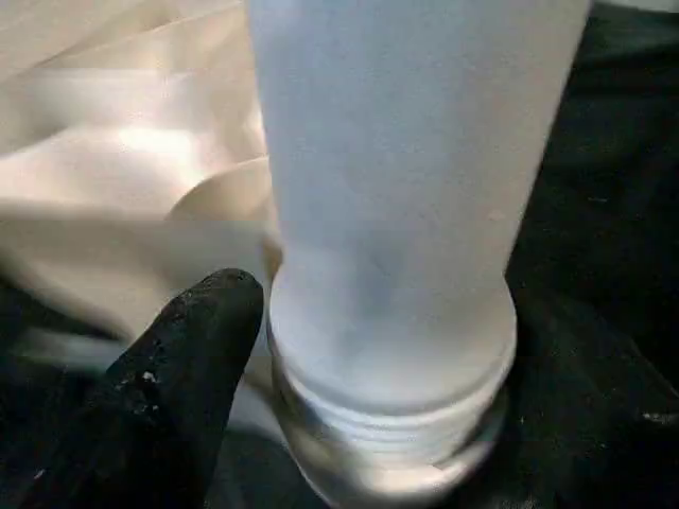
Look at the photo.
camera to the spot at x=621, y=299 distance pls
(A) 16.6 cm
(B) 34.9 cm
A
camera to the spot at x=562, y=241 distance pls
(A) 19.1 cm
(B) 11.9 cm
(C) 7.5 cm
A
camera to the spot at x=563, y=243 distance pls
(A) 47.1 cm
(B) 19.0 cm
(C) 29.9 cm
B
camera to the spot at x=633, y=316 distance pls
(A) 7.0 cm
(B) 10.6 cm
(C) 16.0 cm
C
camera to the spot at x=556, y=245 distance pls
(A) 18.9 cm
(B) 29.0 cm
A
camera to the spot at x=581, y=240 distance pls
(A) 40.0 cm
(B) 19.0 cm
B
